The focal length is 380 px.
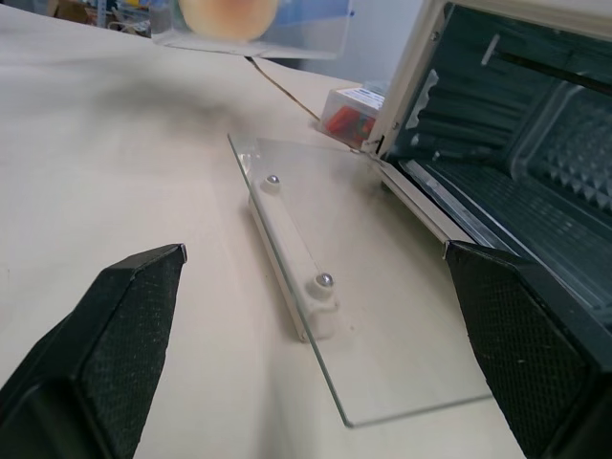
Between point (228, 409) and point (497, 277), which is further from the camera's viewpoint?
point (228, 409)

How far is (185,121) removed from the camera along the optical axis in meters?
0.39

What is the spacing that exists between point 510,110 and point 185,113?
343 mm

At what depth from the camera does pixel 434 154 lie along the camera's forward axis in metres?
0.38

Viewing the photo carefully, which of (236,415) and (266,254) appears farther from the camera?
(266,254)

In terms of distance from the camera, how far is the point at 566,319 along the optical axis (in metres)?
0.06

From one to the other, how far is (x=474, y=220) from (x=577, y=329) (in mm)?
253

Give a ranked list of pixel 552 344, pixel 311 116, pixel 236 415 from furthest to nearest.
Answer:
pixel 311 116 → pixel 236 415 → pixel 552 344

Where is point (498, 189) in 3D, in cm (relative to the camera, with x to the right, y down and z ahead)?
(19.4, -3.8, 36.8)

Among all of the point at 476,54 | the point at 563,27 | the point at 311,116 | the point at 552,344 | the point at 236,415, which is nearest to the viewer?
the point at 552,344

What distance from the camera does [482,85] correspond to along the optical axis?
0.35 m

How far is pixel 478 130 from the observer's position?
0.39 metres

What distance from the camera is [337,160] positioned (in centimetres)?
40.5

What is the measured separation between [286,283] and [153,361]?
0.12 metres

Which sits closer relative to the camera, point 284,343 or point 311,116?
point 284,343

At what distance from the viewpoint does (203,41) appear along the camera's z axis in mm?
333

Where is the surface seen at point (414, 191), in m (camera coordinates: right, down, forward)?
(0.097, -0.031, 0.322)

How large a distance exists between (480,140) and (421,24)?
14.6cm

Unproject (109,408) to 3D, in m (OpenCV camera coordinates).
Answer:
(-0.031, 0.029, 0.061)

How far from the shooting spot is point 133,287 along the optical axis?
0.232 ft

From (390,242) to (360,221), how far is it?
0.03m

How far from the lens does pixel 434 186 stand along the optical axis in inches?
13.10

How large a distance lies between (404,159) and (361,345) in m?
0.23
